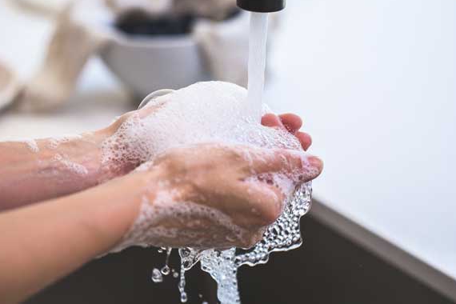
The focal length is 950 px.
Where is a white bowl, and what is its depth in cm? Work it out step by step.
Location: (154, 62)
Edges: (101, 57), (205, 66)
Apparent span = sqrt((205 - 101)**2 + (66 - 57)**2) = 104 px
True span ~ 13.0 cm
Depth = focal length * true span / apparent span = 950 * 13.0 / 104 = 118.8 cm
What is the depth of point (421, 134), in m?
1.196
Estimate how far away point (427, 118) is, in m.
1.219
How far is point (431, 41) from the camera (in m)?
1.350
